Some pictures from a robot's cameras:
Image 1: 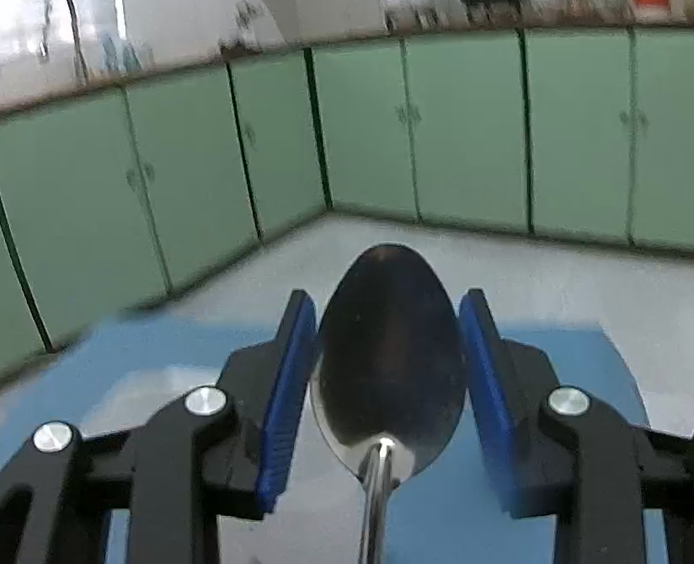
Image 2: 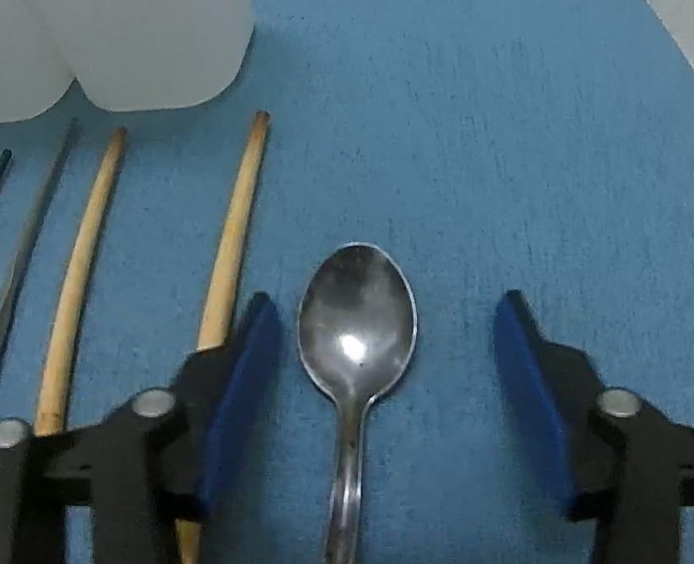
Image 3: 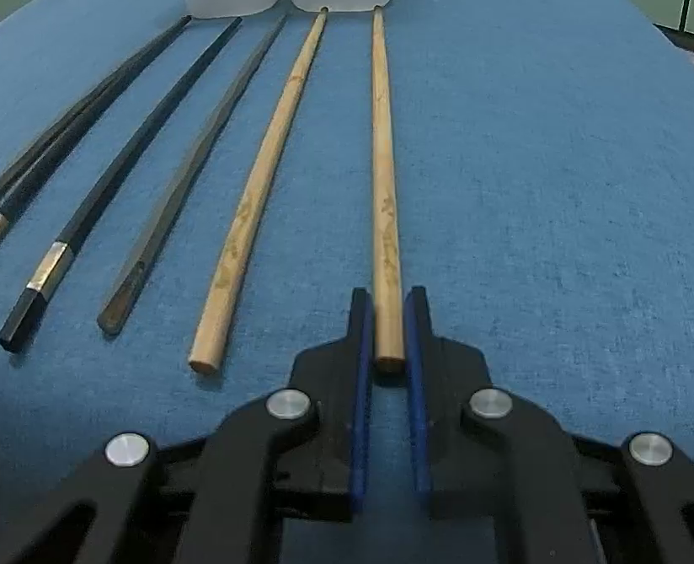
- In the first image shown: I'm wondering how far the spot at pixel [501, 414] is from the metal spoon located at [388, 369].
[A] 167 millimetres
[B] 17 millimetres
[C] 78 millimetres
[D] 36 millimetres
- D
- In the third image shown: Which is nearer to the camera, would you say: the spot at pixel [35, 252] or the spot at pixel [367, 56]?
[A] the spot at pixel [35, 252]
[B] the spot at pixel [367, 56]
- A
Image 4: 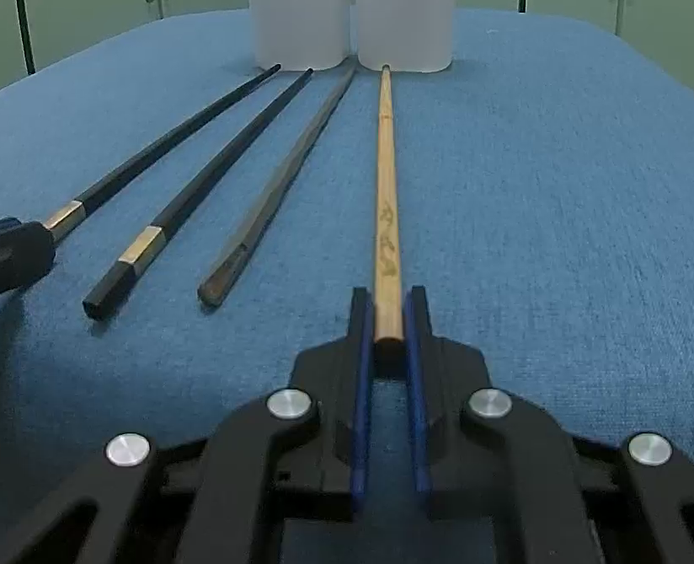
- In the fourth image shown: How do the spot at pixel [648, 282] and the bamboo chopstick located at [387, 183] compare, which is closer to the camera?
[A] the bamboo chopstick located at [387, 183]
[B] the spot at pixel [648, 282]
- B
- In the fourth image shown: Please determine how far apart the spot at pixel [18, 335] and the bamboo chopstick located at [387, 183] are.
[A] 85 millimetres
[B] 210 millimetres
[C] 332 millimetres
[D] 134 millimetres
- D
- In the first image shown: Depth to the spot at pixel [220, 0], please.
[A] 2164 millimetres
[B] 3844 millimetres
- A
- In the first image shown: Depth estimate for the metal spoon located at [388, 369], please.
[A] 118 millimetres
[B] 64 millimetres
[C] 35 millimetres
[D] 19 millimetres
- A
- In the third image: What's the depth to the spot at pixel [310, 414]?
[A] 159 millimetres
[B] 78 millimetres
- B
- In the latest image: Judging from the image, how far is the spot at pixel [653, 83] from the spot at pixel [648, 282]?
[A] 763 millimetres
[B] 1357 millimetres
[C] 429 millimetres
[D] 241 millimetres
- D
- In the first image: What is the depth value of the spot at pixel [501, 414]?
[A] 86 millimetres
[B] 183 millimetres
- A
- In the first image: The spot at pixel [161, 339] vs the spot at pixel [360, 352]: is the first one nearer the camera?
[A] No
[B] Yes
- A
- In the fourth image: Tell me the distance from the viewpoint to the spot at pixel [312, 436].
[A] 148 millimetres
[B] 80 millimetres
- B
